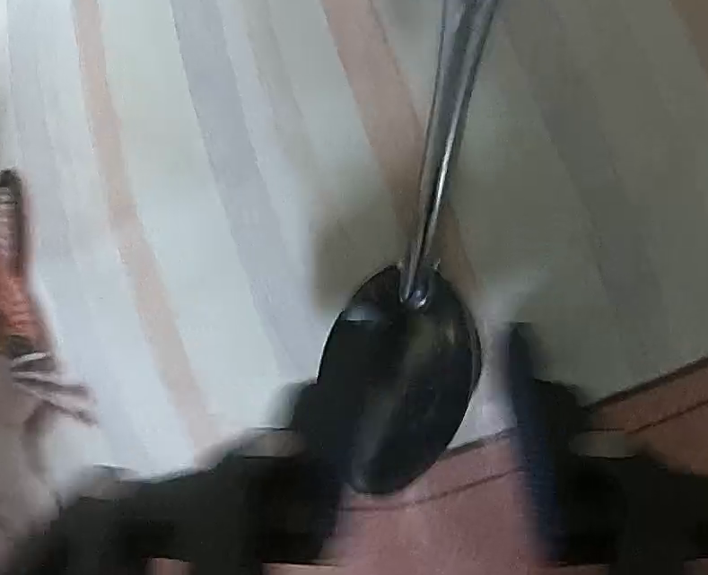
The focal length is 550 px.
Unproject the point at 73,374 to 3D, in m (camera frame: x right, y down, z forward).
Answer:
(-0.095, 0.032, 0.168)

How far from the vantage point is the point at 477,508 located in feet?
0.434

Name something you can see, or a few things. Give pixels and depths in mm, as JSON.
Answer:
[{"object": "dark spoon", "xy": [416, 360], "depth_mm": 110}]

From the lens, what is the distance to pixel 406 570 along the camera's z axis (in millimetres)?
141

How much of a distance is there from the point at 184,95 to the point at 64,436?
12.7cm

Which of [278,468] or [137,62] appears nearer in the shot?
[278,468]

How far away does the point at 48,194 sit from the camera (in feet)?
0.528

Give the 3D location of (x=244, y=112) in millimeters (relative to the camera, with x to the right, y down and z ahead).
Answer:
(-29, -43, 134)

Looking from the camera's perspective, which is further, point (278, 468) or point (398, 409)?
point (398, 409)

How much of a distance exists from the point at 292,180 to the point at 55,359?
0.359 ft

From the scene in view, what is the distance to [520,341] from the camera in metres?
0.107

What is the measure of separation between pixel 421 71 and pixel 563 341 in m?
0.071

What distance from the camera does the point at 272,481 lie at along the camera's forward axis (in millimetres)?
76

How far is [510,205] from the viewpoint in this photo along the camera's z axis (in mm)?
119

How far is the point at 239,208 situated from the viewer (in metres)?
0.138

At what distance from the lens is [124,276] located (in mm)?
154

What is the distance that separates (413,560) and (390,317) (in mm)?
74
